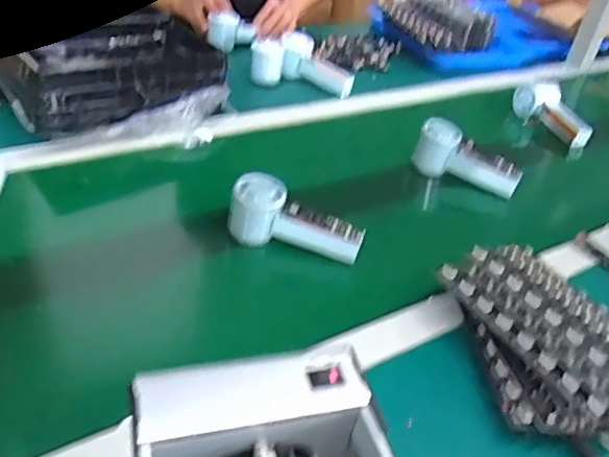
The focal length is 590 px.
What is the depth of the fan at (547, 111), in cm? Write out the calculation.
Endpoints: (515, 88), (593, 132)
Physical size ≈ 15.4 cm
Size in the image = √((593 - 515)² + (132 - 88)²) = 90 px
Depth = focal length × physical size / size in the image = 590 × 15.4 / 90 = 101.0 cm
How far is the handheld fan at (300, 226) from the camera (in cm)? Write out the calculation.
Endpoints: (229, 207), (365, 231)
Physical size ≈ 15.3 cm
Size in the image = √((365 - 229)² + (231 - 207)²) = 138 px
Depth = focal length × physical size / size in the image = 590 × 15.3 / 138 = 65.4 cm
